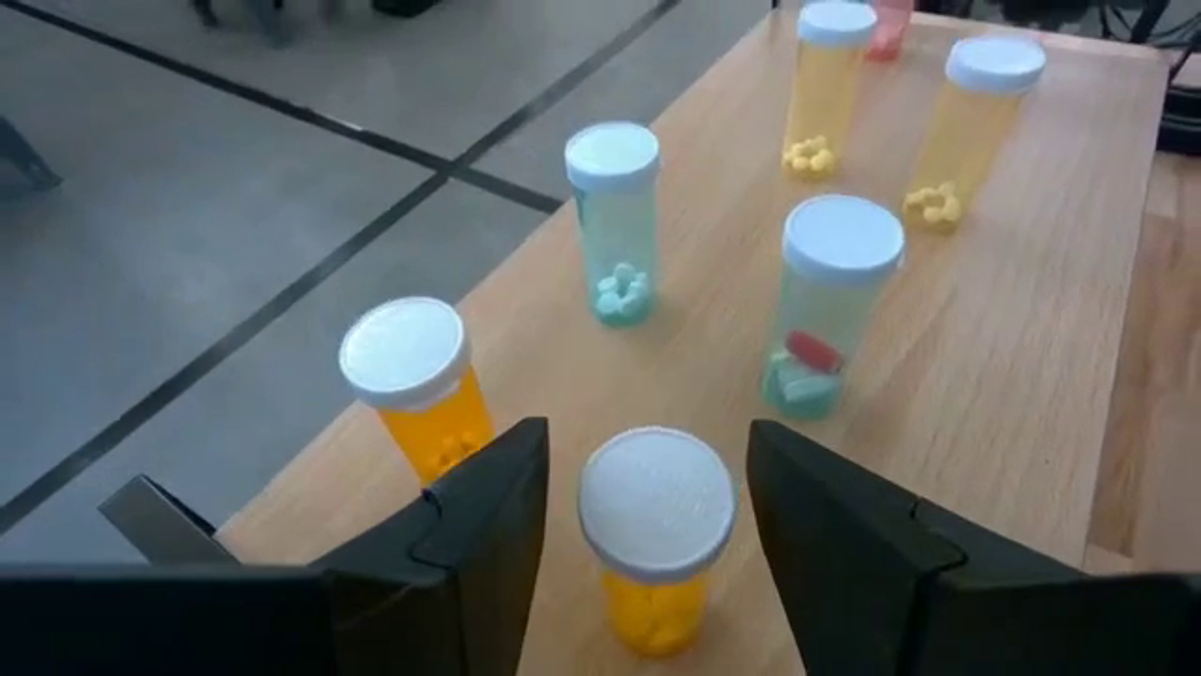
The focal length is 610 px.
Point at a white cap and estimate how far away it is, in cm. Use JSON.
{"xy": [406, 348], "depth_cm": 12.5}
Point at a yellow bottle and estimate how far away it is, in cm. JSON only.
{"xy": [995, 62], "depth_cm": 18.4}
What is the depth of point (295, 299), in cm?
166.4
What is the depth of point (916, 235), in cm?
22.7
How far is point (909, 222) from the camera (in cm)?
23.2
